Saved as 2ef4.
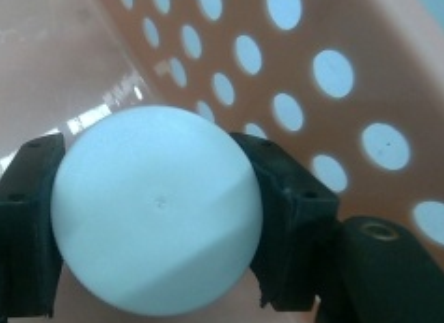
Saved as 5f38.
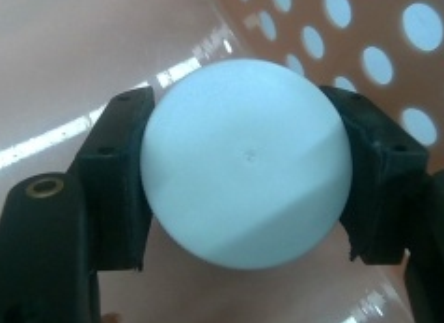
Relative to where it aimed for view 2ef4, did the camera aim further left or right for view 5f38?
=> Left
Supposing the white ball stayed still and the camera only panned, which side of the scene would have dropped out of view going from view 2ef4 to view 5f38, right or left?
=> Right
